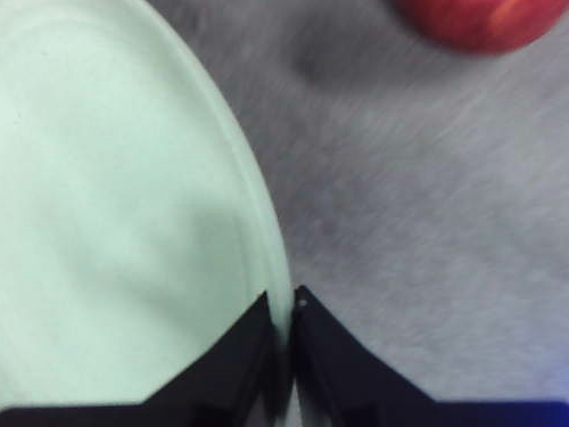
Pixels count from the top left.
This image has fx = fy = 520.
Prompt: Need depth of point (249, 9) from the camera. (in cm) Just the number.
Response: 23.8

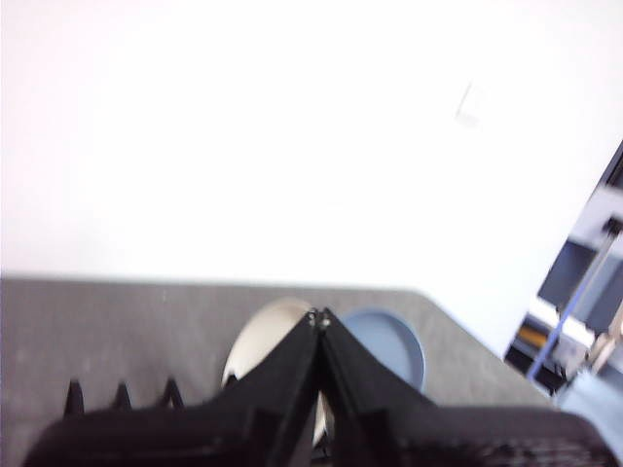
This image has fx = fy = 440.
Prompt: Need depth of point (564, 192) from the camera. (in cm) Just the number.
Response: 132.2

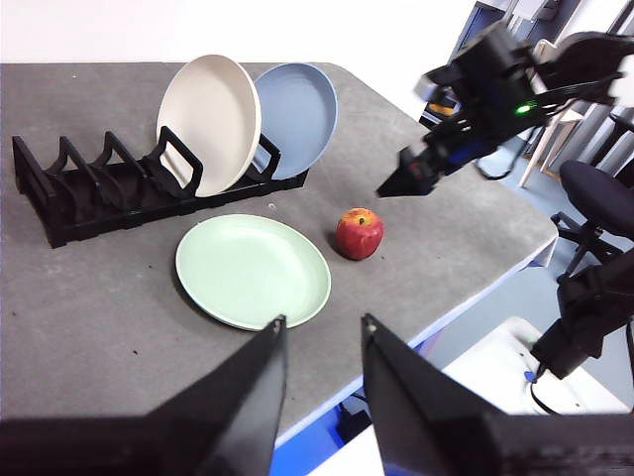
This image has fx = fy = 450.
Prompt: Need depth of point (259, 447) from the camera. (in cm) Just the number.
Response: 9.7

